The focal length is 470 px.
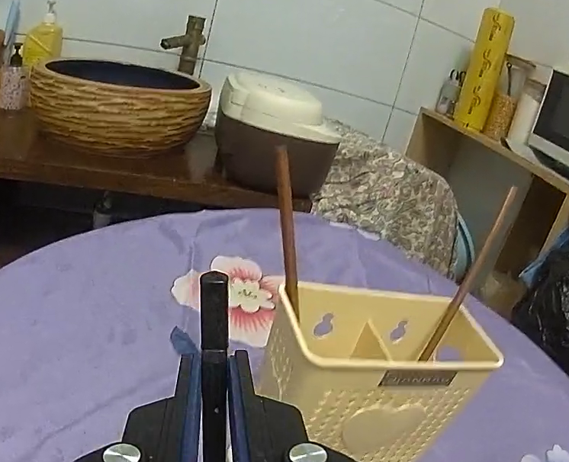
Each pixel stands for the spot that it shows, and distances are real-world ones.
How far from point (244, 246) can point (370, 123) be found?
0.907 meters

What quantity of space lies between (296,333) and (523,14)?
1.434 m

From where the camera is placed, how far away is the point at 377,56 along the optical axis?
4.267 ft

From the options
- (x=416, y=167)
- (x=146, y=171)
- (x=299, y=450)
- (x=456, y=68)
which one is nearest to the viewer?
(x=299, y=450)

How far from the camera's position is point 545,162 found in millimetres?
1057

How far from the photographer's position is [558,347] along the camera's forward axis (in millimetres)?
784

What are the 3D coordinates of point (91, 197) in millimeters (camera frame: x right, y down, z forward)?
(-497, -91, 1138)

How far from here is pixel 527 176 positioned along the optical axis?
1.196 m

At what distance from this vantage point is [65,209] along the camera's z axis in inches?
44.21

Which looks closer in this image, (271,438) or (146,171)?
(271,438)

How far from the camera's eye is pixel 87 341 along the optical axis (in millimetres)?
384

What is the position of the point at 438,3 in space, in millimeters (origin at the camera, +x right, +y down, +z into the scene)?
(496, -694, 1269)

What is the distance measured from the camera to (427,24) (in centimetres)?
129.2

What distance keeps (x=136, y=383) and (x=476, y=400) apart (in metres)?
0.362

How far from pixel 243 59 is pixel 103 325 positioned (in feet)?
3.185

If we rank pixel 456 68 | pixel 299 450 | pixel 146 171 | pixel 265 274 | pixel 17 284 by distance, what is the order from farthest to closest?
pixel 456 68 > pixel 146 171 > pixel 265 274 > pixel 17 284 > pixel 299 450

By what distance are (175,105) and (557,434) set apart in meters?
0.792

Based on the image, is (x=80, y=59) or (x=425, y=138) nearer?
(x=80, y=59)

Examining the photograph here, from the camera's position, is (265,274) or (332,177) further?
(332,177)

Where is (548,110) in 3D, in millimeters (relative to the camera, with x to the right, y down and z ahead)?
(693, -311, 1045)

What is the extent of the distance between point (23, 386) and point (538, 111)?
124.5 centimetres

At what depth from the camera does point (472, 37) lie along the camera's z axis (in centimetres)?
134.9

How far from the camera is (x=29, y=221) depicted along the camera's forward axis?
3.357 ft
